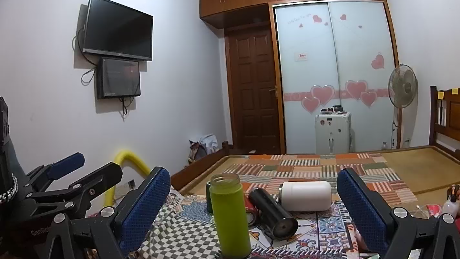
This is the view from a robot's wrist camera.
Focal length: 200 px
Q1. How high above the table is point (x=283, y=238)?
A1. Approx. 0.0 centimeters

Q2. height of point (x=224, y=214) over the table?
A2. Approx. 11.8 centimeters

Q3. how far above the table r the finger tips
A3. Approx. 26.4 centimeters

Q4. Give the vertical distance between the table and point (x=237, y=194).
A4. Approx. 15.4 centimeters

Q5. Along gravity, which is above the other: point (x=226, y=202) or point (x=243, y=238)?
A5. Point (x=226, y=202)

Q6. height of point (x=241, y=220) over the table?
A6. Approx. 9.7 centimeters

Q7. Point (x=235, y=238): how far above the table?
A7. Approx. 6.0 centimeters

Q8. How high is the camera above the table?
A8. Approx. 30.8 centimeters

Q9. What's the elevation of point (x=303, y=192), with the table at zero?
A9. Approx. 7.2 centimeters

